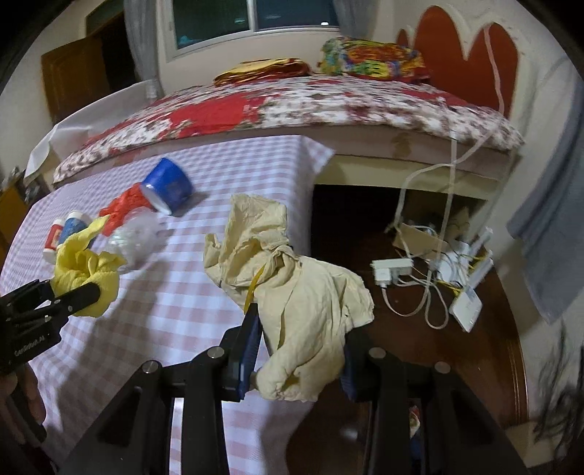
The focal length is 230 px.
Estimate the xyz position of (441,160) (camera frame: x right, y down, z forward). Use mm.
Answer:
(411, -255, 495)

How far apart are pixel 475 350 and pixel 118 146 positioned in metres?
1.337

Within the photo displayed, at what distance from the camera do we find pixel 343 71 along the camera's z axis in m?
0.931

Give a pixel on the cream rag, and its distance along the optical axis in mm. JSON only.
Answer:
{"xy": [296, 311], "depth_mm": 94}

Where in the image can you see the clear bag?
(136, 235)

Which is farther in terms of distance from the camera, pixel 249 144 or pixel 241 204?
pixel 249 144

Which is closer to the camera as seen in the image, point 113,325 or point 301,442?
point 113,325

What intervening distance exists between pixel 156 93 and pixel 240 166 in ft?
6.278

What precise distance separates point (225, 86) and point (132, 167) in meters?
0.699

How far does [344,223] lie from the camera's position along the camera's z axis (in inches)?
35.34

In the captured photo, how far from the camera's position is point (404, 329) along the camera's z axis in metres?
0.591

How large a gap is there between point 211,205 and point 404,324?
2.021 feet

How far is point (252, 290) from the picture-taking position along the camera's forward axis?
0.113 meters

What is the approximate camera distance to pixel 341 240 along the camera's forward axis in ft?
2.741

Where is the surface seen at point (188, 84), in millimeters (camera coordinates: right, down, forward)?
(-1018, -1596, 1511)

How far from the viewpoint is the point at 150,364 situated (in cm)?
6.1

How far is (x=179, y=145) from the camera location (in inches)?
20.15

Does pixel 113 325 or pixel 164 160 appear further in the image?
pixel 164 160

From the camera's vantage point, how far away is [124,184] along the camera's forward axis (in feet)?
1.390
